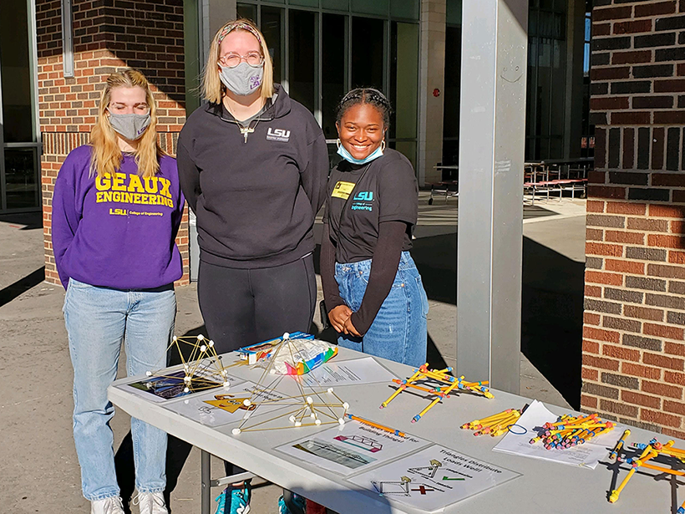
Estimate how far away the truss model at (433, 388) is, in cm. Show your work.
Edges: (380, 407), (494, 396)
Actual span ≈ 39.6 cm
Span in pixels = sqrt((494 - 380)^2 + (407 - 396)^2) = 115 px
Focal length ≈ 820 px
Depth = focal length * actual span / span in pixels = 820 * 39.6 / 115 = 282.4 cm
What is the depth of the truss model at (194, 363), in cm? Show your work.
Edges: (146, 383), (225, 368)
Actual span ≈ 29.2 cm
Span in pixels = sqrt((225 - 146)^2 + (383 - 368)^2) = 80 px
Depth = focal length * actual span / span in pixels = 820 * 29.2 / 80 = 299.3 cm
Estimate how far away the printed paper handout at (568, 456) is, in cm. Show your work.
Edges: (493, 449), (622, 430)
Actual span ≈ 37.0 cm
Span in pixels = sqrt((622 - 493)^2 + (449 - 430)^2) = 130 px
Depth = focal length * actual span / span in pixels = 820 * 37.0 / 130 = 233.4 cm
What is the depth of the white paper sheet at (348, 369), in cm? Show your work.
Edges: (300, 382), (394, 375)
Actual span ≈ 34.5 cm
Span in pixels = sqrt((394 - 300)^2 + (382 - 375)^2) = 94 px
Depth = focal length * actual span / span in pixels = 820 * 34.5 / 94 = 301.0 cm
